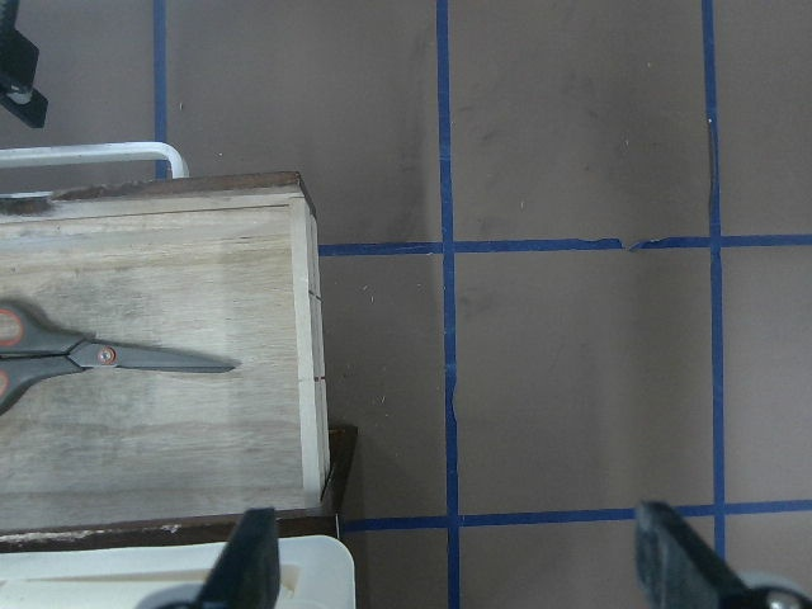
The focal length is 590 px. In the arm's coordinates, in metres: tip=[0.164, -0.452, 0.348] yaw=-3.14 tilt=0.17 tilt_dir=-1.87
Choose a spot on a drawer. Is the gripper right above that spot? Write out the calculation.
Drawer: at (190, 430)
Going straight down, the gripper lands at: (407, 397)
Gap right in the image ≈ -0.144 m
Gap up in the image ≈ -0.006 m
Image right, in the arm's axes = (cos(yaw), sin(yaw)) = (cos(-3.14), sin(-3.14)) = (-1.000, -0.002)
Image up, in the arm's axes = (-sin(yaw), cos(yaw)) = (0.002, -1.000)
Move = gap right × image right + gap up × image up = -0.144 × (-1.000, -0.002) + (-0.006) × (0.002, -1.000) = (0.144, 0.006) m
Goal = tip + move = (0.164, -0.452) + (0.144, 0.006) = (0.308, -0.446) m
Length of the move = √(0.144² + 0.006²) = 0.144 m
Lined up (within 0.02 m)? 0.144 ≥ 0.02, so no
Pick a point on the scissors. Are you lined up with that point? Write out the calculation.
Scissors: at (114, 357)
Going straight down, the gripper lands at: (407, 397)
Gap right in the image ≈ -0.190 m
Gap up in the image ≈ 0.042 m
Image right, in the arm's axes = (cos(yaw), sin(yaw)) = (cos(-3.14), sin(-3.14)) = (-1.000, -0.002)
Image up, in the arm's axes = (-sin(yaw), cos(yaw)) = (0.002, -1.000)
Move = gap right × image right + gap up × image up = -0.190 × (-1.000, -0.002) + 0.042 × (0.002, -1.000) = (0.190, -0.042) m
Goal = tip + move = (0.164, -0.452) + (0.190, -0.042) = (0.354, -0.494) m
Length of the move = √(0.190² + (-0.042)²) = 0.195 m
Lined up (within 0.02 m)? 0.195 ≥ 0.02, so no
